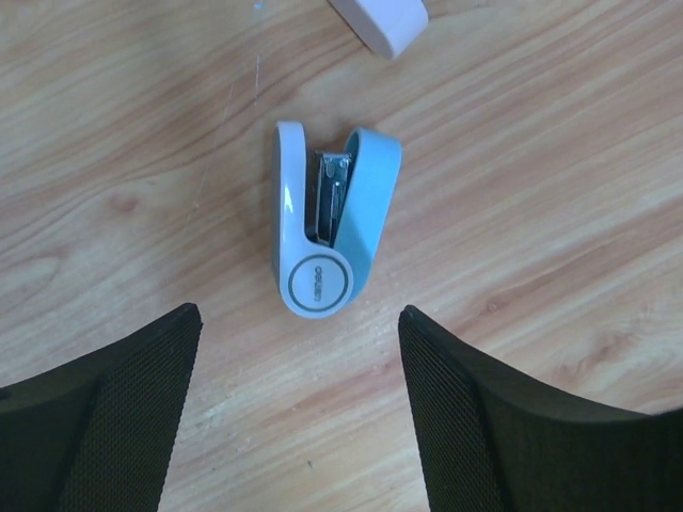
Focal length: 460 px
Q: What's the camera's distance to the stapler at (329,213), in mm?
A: 161 mm
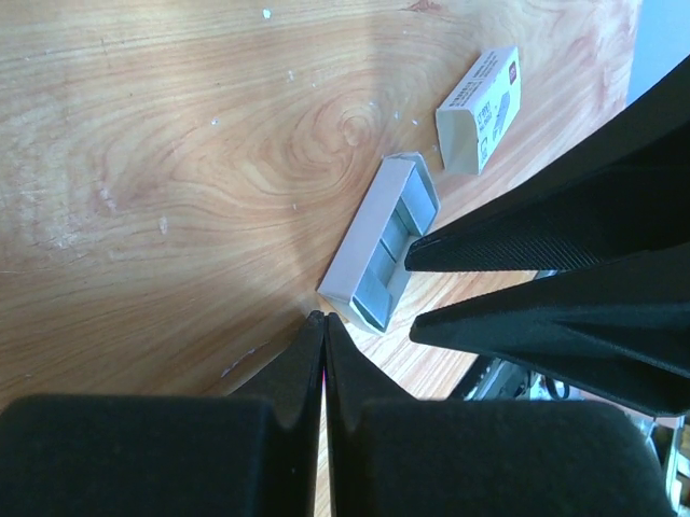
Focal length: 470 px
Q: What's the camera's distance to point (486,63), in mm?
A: 207 mm
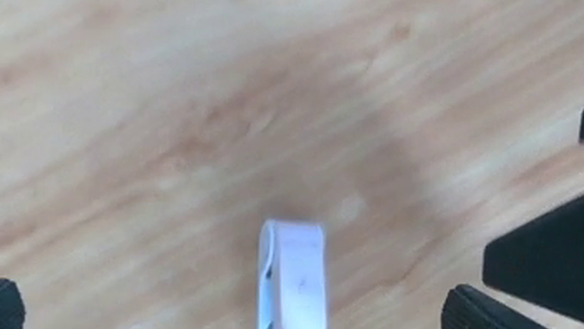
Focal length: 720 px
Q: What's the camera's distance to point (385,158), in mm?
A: 407 mm
